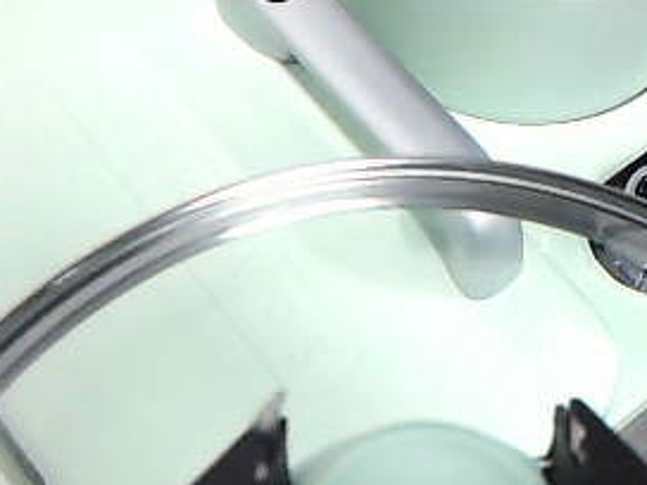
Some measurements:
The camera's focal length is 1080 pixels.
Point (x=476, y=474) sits 10.7cm from the camera.
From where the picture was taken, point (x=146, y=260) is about 16.7cm away.
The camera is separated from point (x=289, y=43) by 34.6cm.
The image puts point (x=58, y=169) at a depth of 36.3cm.
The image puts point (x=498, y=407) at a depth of 32.3cm.
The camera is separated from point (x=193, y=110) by 37.1cm.
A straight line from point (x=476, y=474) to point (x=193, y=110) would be 27.9cm long.
